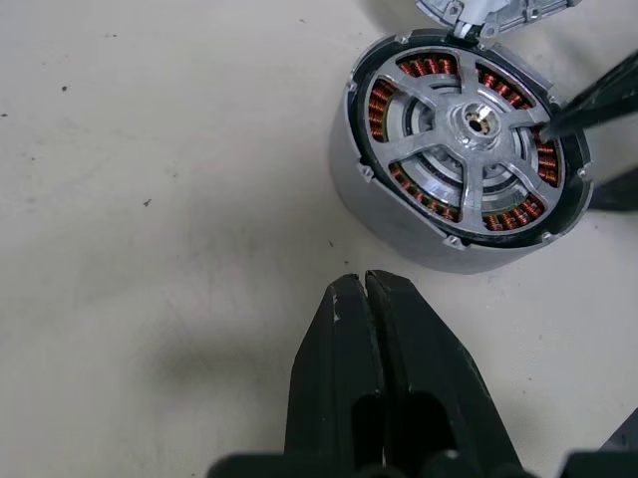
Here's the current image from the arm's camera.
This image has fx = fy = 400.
The photo places the spot at (408, 375) at a depth of 6.4 centimeters.
Depth-wise, of the spot at (225, 396) and the housing at pixel (460, 150), the nearer is the spot at (225, 396).
The camera sees the spoked rotor at pixel (468, 122) at a depth of 14.1 centimeters.
The distance between the lens and the spot at (54, 132) is 13.1 centimeters.
In camera coordinates, the spot at (183, 313) has a depth of 11.9 centimeters.
